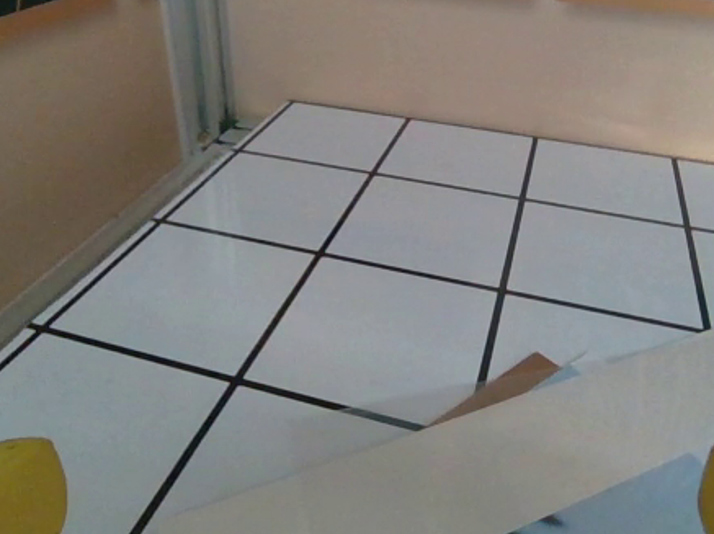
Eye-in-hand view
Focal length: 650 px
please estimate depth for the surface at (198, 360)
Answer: 28.6 centimetres.
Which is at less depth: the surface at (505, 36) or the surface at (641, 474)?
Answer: The surface at (641, 474).
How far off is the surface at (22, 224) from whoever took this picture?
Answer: 37.6 centimetres.
